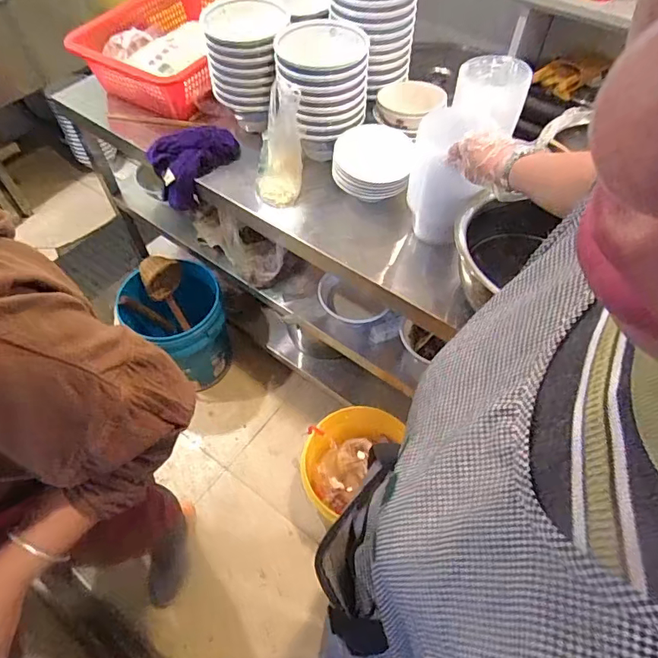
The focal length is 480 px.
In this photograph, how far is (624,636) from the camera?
0.16m

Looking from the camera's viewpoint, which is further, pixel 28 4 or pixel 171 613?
pixel 28 4

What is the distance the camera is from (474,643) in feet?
0.69

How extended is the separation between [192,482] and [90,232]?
1.16 metres

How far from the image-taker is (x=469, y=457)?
261 millimetres

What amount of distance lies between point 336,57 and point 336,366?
0.84m

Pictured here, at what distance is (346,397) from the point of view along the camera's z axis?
1508 mm

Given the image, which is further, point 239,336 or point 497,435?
point 239,336

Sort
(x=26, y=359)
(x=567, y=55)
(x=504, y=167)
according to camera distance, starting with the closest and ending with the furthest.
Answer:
(x=26, y=359) < (x=504, y=167) < (x=567, y=55)

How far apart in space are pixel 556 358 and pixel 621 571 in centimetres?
10.9

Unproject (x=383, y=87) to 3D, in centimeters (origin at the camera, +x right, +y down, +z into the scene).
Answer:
(11.8, -52.3, 104.2)

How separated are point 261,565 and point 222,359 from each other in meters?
0.63

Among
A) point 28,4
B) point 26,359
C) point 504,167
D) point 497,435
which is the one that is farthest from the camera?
point 28,4

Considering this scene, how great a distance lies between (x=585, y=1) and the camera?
116.3 centimetres

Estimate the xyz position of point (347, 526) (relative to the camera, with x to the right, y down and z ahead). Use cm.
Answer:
(2.2, 23.7, 57.6)

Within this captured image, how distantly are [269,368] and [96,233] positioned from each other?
0.96 metres

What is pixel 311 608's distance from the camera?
1.27 metres

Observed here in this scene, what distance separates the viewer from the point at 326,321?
1237 mm

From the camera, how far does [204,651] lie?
120.6 cm

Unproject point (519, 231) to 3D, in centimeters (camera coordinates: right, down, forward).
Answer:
(35.0, -18.0, 88.5)

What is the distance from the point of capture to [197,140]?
106.9 centimetres

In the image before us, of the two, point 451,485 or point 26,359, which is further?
point 26,359

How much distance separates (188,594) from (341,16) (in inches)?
55.60
